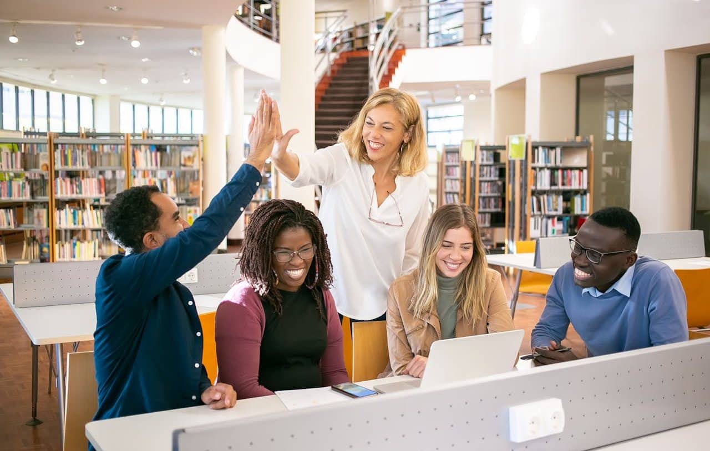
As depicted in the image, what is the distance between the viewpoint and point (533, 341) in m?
2.54

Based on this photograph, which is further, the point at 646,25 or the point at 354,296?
the point at 646,25

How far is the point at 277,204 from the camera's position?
2369mm

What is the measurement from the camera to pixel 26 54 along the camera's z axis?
12695 mm

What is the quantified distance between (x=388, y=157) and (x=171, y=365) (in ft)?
4.07

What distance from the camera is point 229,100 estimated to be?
47.4ft

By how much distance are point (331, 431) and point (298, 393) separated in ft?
2.40

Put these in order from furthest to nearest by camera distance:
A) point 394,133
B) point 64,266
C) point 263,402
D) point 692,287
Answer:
point 692,287, point 64,266, point 394,133, point 263,402

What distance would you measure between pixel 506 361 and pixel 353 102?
1186 cm

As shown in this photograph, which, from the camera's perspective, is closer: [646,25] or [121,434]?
[121,434]

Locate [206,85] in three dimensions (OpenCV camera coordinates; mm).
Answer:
(-2295, -2167, 10664)

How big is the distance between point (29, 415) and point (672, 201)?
25.8ft

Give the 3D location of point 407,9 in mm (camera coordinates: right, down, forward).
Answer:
(1310, -5414, 17297)

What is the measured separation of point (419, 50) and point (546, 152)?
6042 mm

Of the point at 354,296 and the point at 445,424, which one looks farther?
the point at 354,296

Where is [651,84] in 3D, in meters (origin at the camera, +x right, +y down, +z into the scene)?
(3.85, -1.83, 8.98)

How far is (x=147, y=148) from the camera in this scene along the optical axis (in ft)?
30.8

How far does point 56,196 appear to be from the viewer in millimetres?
9102

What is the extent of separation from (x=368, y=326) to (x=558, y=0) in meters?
9.41

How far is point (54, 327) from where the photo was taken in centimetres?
312

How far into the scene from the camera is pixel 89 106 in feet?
61.9

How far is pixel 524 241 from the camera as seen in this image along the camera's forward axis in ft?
20.6

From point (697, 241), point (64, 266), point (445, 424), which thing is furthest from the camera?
point (697, 241)
